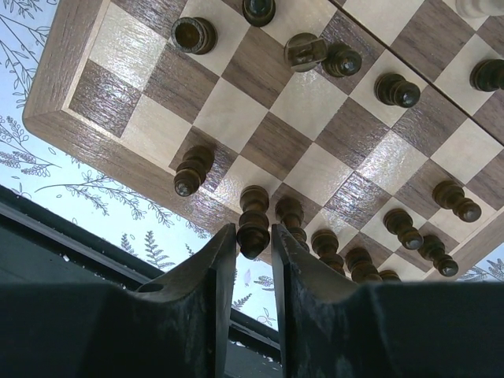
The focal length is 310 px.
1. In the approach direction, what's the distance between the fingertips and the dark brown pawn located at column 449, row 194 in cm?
~3.0 cm
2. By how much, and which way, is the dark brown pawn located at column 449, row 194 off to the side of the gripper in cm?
11.3 cm to the right
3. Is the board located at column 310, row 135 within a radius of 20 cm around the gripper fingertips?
yes
